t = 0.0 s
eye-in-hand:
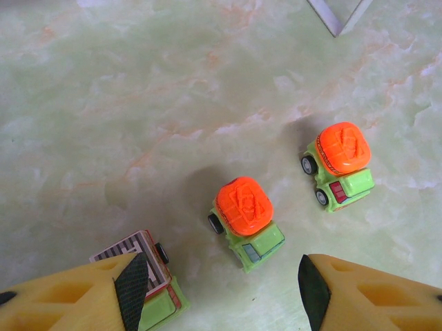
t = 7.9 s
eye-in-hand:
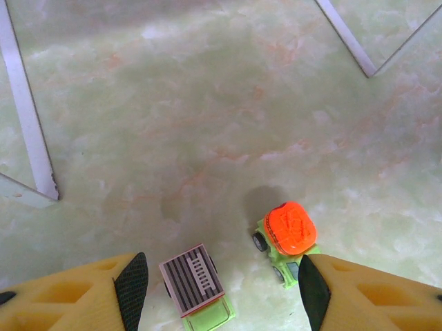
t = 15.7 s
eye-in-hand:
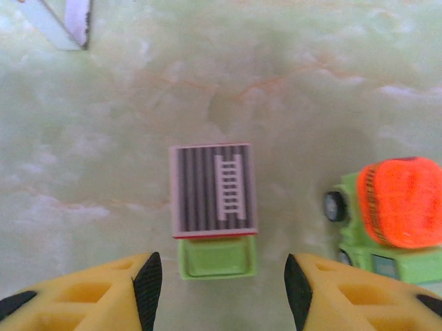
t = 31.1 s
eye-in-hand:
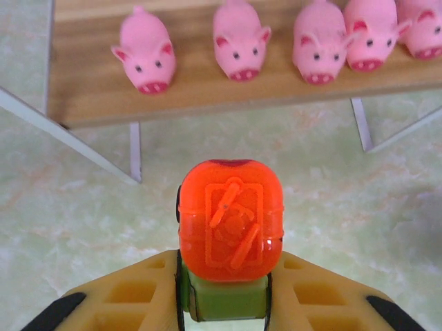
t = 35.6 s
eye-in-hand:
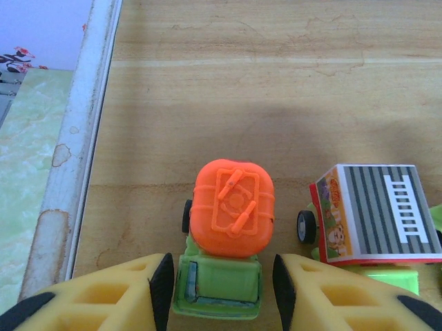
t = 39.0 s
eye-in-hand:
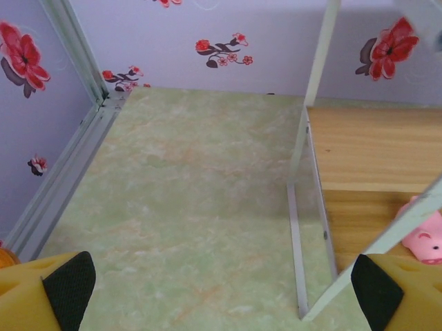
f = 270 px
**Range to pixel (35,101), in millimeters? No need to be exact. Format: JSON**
{"estimate_mm": 482}

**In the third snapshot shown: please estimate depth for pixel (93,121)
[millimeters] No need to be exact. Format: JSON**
{"estimate_mm": 127}

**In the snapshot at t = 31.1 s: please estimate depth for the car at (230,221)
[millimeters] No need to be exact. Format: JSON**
{"estimate_mm": 61}

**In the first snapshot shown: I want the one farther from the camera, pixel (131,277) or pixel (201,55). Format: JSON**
{"estimate": "pixel (201,55)"}

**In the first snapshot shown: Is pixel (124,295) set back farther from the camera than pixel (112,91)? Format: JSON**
{"estimate": false}

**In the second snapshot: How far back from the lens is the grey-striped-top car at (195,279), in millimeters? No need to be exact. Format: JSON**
{"estimate_mm": 142}

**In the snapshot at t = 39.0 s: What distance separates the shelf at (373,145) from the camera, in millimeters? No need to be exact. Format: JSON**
{"estimate_mm": 286}

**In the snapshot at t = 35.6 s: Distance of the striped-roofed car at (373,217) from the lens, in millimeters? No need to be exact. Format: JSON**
{"estimate_mm": 78}

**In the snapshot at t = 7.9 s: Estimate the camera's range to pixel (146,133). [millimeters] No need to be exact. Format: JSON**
{"estimate_mm": 205}

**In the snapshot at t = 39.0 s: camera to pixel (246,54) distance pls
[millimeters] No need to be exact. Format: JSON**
{"estimate_mm": 533}

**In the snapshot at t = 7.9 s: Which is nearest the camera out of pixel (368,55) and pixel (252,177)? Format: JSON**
{"estimate": "pixel (252,177)"}

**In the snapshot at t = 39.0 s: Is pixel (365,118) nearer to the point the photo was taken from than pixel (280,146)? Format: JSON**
{"estimate": true}

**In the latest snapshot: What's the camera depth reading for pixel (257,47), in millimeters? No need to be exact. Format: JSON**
{"estimate_mm": 519}

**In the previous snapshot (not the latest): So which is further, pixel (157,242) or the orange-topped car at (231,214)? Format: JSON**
{"estimate": "pixel (157,242)"}

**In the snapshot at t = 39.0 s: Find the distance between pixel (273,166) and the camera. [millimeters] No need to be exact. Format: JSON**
{"estimate_mm": 474}

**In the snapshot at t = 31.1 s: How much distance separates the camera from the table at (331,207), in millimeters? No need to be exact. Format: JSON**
{"estimate_mm": 311}

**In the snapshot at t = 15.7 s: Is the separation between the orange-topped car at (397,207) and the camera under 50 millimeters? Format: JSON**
{"estimate": false}

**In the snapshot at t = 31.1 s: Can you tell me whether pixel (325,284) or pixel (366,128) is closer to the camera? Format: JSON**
{"estimate": "pixel (325,284)"}

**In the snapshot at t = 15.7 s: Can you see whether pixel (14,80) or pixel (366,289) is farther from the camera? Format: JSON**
{"estimate": "pixel (14,80)"}

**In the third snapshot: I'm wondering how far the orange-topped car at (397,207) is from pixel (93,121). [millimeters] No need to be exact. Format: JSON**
{"estimate_mm": 128}

